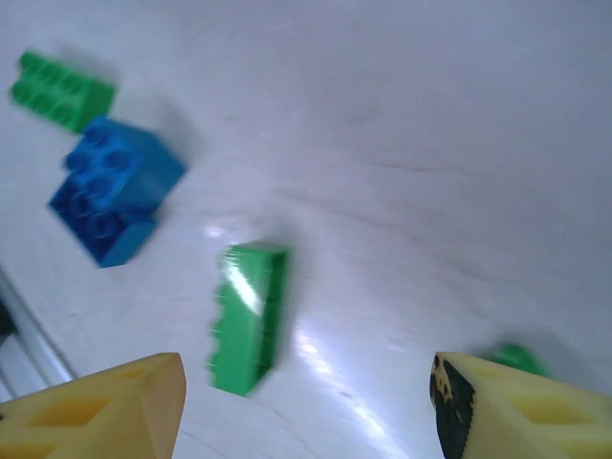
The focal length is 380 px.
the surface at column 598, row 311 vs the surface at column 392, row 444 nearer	surface at column 598, row 311
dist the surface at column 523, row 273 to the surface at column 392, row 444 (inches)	3.9
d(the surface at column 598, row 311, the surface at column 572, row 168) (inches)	2.3
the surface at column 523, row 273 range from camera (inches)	6.2
